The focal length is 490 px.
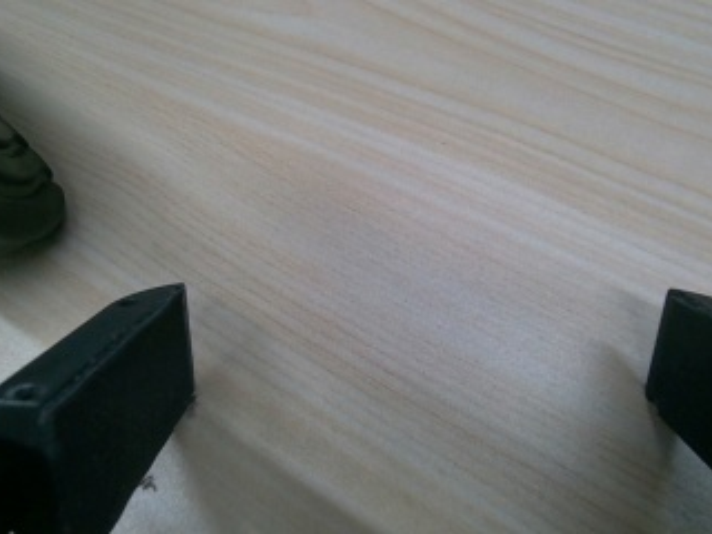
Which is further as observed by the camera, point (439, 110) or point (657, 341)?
point (439, 110)

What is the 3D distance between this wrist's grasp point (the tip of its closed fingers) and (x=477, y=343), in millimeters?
19

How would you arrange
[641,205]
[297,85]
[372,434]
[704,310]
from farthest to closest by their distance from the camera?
1. [297,85]
2. [641,205]
3. [372,434]
4. [704,310]

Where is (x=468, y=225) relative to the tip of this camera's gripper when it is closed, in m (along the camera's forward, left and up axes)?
(0.007, -0.015, 0.017)

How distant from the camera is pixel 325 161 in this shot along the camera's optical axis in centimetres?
12.8

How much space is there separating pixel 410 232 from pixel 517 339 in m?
0.035

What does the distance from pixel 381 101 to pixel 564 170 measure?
0.175 ft

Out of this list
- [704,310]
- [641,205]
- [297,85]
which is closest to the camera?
[704,310]

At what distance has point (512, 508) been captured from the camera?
9.2cm

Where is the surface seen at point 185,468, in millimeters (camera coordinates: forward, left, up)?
(97, 34, -40)

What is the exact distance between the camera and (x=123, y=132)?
0.135 metres

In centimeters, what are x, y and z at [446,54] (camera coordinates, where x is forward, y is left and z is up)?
(14.5, -2.7, 6.4)

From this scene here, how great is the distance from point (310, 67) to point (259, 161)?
1.44 inches

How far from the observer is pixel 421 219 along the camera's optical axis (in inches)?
4.71

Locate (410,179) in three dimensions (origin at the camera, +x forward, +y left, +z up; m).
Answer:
(0.125, -0.014, 0.023)

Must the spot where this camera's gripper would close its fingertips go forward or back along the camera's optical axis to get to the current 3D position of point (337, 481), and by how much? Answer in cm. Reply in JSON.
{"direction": "back", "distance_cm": 1.7}

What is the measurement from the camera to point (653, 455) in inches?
3.74

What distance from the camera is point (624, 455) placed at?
0.095 m

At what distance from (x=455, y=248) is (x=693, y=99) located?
87 mm

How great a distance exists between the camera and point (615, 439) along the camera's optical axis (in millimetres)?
96

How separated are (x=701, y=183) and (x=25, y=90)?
19.0 cm

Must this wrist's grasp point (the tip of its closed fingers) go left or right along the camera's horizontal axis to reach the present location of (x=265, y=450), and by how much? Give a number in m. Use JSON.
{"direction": "left", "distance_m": 0.030}

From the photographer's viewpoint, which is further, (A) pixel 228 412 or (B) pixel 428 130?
(B) pixel 428 130

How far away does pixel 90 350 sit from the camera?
0.063 meters

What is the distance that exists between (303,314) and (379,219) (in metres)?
0.030

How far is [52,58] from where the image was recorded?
14.9 centimetres

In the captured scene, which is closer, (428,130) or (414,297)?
(414,297)
